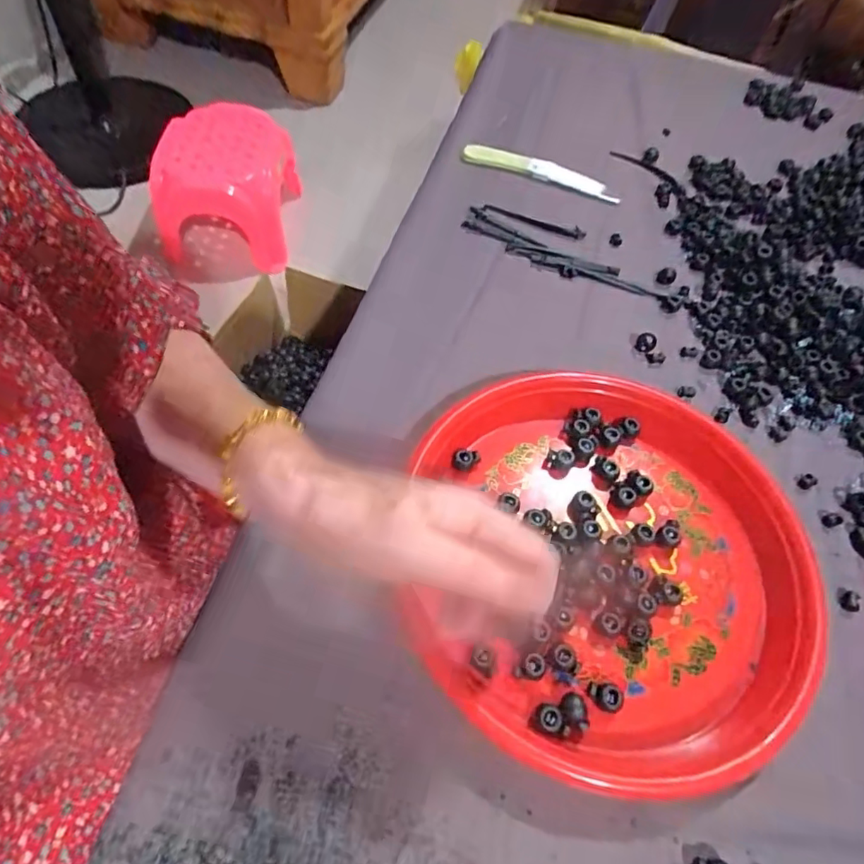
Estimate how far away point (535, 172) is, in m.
0.584
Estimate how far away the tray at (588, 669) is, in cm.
35.1
